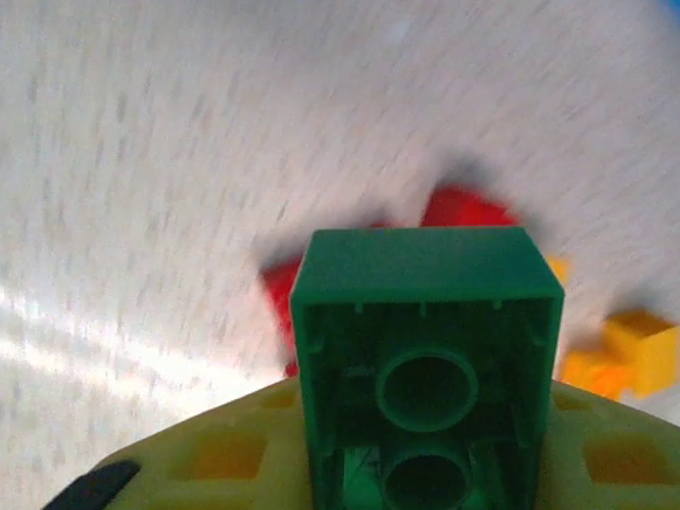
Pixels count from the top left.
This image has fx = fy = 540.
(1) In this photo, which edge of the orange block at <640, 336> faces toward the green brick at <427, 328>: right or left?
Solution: left
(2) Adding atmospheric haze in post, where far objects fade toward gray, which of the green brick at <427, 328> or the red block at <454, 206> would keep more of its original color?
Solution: the green brick
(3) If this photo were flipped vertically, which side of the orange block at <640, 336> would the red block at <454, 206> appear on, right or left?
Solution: left
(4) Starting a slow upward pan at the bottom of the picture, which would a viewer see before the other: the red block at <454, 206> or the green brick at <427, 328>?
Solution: the green brick
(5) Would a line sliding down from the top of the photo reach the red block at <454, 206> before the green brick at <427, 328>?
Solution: yes
